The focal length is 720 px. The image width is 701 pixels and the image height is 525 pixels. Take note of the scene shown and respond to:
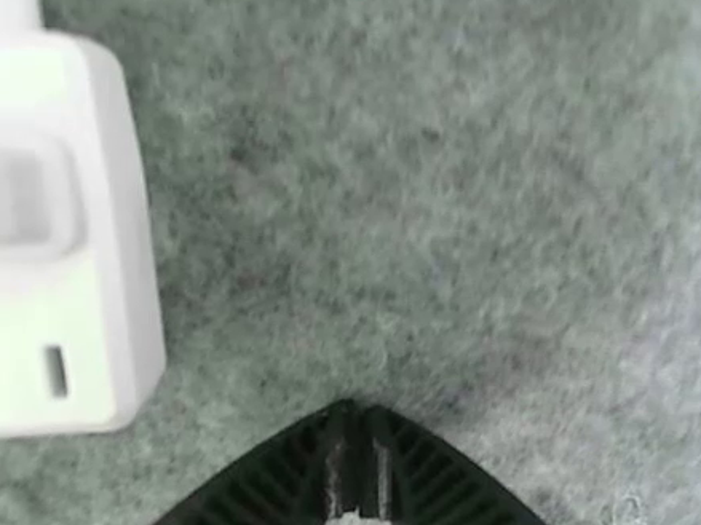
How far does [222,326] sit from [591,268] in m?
0.07

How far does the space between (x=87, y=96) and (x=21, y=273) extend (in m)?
0.03

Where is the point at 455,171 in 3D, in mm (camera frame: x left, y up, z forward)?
(-19, 16, 129)

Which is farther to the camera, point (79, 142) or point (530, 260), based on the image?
point (530, 260)

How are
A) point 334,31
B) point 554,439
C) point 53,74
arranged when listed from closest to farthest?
point 53,74 → point 334,31 → point 554,439

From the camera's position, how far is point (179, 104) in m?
0.12

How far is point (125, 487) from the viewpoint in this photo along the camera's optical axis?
0.14 metres

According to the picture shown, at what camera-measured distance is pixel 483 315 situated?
0.448 ft

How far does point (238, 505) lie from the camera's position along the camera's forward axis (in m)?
0.10

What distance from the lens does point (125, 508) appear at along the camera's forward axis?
141 mm

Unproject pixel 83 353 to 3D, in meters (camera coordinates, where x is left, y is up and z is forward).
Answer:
(0.038, -0.013, 0.106)

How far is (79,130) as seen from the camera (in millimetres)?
99

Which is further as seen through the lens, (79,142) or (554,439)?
(554,439)

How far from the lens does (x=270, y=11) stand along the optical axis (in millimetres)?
121

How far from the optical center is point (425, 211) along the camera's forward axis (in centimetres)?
13.1

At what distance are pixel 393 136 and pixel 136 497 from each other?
0.09 meters

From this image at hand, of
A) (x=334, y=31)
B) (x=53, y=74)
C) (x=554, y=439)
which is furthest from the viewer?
(x=554, y=439)

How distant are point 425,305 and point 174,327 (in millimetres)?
46

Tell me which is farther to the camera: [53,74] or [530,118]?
[530,118]

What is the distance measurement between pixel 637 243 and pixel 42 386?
105 mm

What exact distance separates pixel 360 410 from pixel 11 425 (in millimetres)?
59

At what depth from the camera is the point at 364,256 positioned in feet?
0.43

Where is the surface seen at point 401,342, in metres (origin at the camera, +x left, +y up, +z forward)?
(-0.010, -0.015, 0.137)
